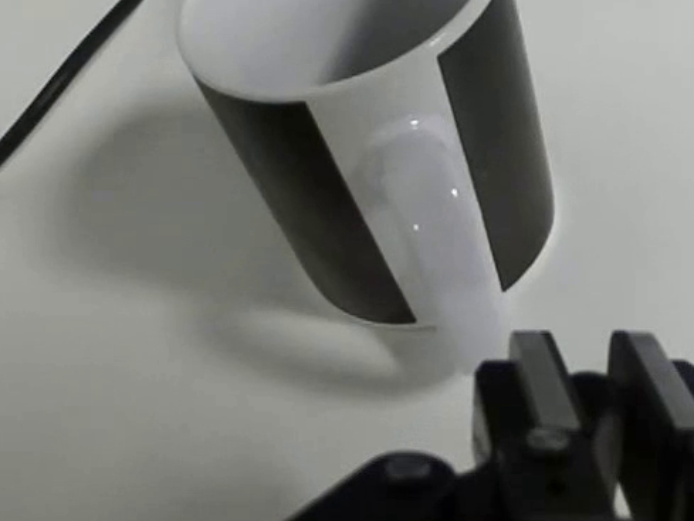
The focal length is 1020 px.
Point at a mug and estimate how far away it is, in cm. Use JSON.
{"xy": [399, 155], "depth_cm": 23.8}
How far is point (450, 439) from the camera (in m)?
0.286
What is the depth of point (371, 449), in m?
0.291
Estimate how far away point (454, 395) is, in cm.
29.5
